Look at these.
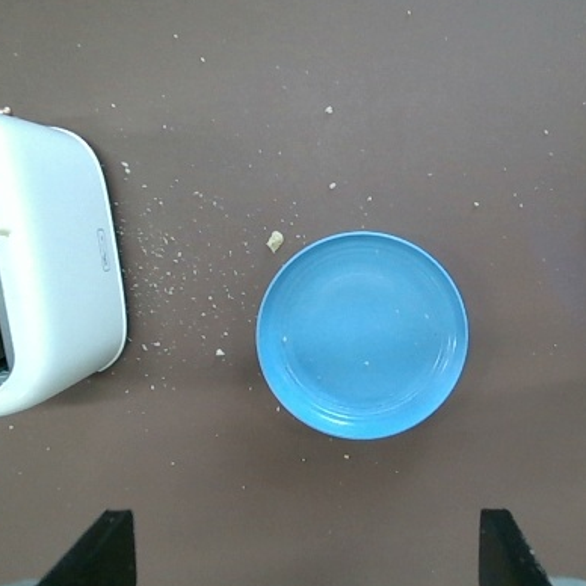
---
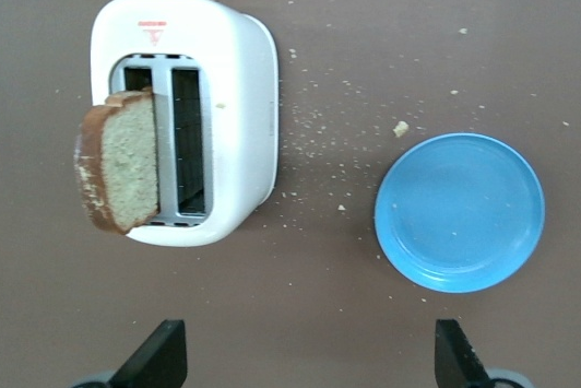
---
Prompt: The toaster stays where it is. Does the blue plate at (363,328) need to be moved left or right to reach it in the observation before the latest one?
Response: left

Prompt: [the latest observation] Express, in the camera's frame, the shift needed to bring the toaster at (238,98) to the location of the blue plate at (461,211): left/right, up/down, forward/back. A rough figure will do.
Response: right by 235 millimetres / down by 112 millimetres / forward by 159 millimetres

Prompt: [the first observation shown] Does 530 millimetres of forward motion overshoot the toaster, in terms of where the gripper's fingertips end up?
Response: yes

